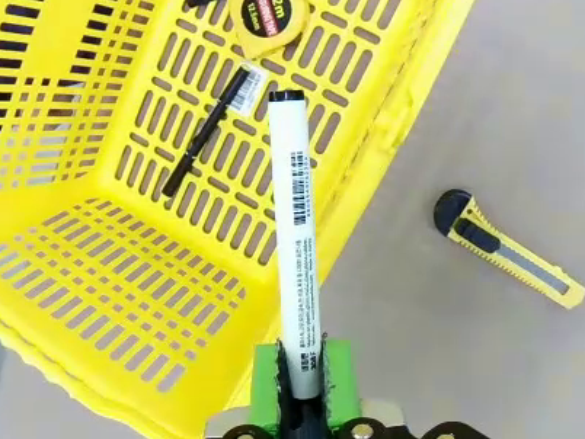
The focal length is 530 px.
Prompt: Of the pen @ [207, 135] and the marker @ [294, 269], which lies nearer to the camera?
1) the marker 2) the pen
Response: 1)

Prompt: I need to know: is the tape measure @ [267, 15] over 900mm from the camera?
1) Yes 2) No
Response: 2)

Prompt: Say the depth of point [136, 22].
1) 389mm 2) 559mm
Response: 1)

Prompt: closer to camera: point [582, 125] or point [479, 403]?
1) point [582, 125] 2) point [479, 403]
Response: 1)

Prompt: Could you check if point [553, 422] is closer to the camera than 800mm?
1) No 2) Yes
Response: 2)

